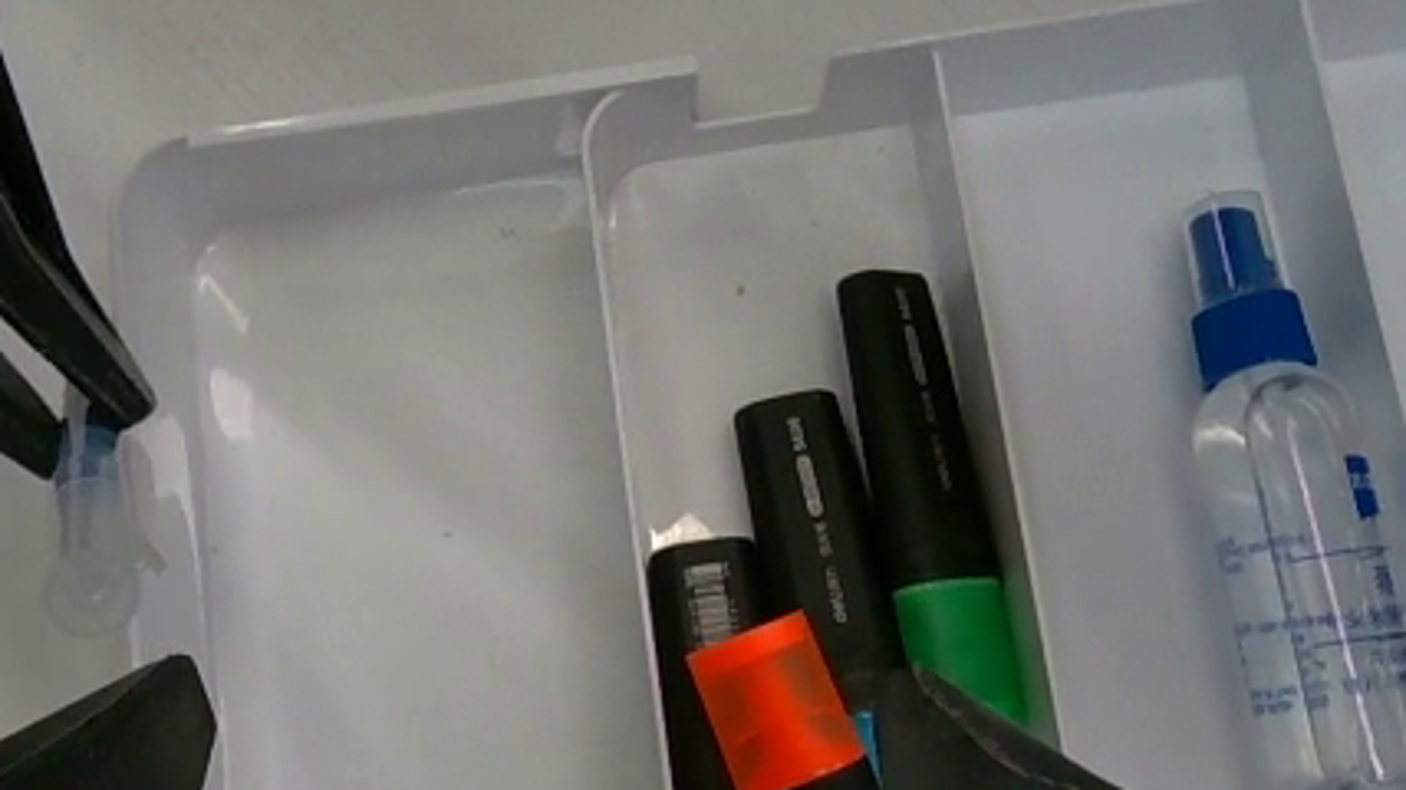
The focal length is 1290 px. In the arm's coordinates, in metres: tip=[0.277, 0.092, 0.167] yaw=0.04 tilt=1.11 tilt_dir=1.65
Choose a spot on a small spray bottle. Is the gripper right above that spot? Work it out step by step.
Small spray bottle: pixel (1302, 571)
Where the gripper would land: (618, 772)
Gap right in the picture ≈ 0.142 m
Gap up in the picture ≈ 0.039 m
Picture right, in the arm's axes = (cos(yaw), sin(yaw)) = (cos(0.04), sin(0.04)) = (0.999, 0.040)
Picture up, in the arm's axes = (-sin(yaw), cos(yaw)) = (-0.040, 0.999)
Move = gap right · picture right + gap up · picture up = 0.142 · (0.999, 0.040) + 0.039 · (-0.040, 0.999) = (0.140, 0.045) m
New position = tip + move = (0.277, 0.092) + (0.140, 0.045) = (0.417, 0.137) m
Distance to move = √(0.140² + 0.045²) = 0.147 m
Lined up (within 0.02 m)? 0.147 ≥ 0.02, so no
